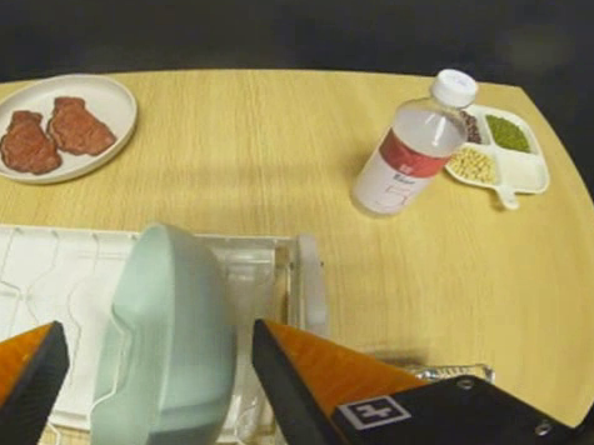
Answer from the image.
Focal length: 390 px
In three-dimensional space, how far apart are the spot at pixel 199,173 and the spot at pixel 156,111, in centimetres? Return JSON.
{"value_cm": 10.4}
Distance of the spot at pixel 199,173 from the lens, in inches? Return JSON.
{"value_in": 15.3}
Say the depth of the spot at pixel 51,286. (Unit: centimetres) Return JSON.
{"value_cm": 29.0}
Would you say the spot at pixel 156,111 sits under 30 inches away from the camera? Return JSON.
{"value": true}
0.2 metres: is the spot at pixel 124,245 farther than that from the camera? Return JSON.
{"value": true}
